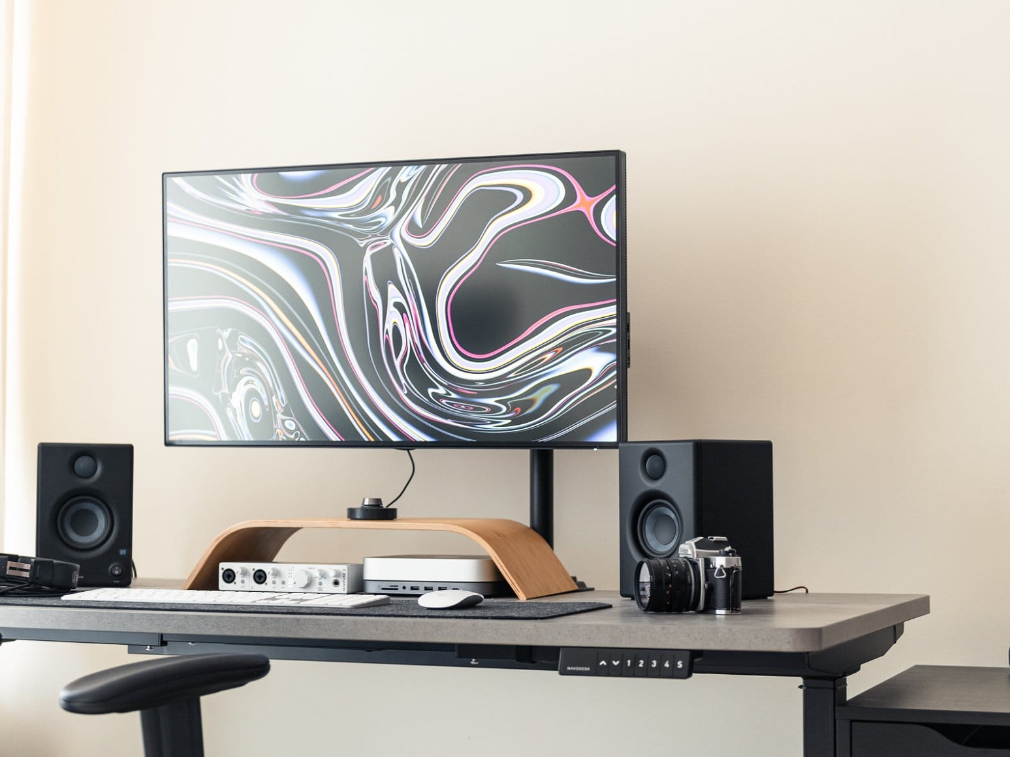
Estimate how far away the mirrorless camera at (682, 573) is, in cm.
166.5
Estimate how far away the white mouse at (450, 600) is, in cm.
170.2
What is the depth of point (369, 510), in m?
2.049
